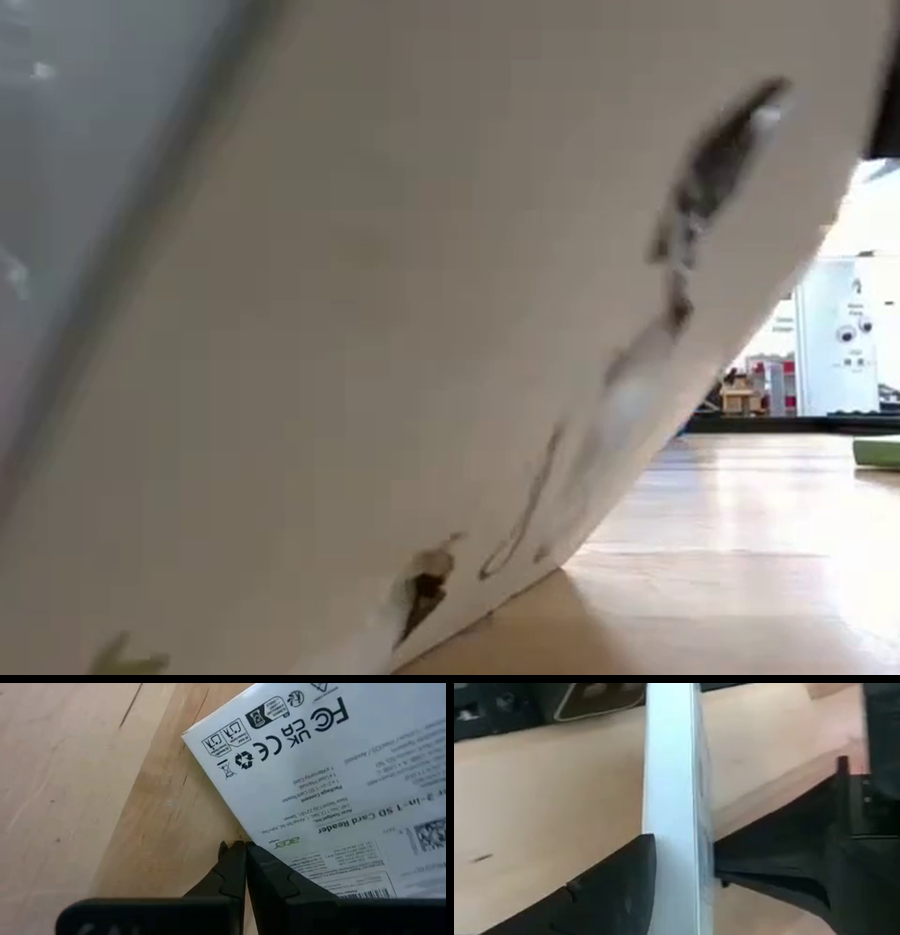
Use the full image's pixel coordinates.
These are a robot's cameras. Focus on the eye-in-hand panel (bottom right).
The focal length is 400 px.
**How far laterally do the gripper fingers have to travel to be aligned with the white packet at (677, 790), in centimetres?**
Left 2.0 centimetres

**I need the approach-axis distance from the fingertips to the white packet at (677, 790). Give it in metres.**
Around 0.010 metres

